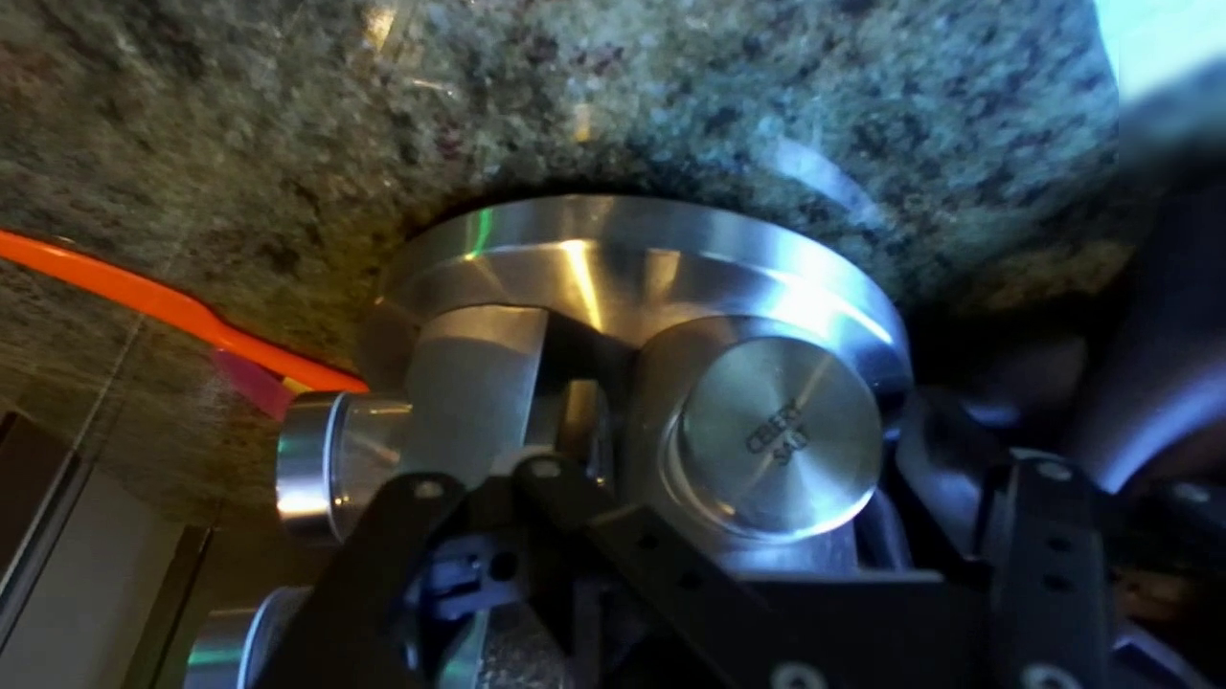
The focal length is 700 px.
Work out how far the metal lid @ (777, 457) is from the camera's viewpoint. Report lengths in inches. 6.1 inches
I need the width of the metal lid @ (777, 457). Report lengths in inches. 1.8 inches
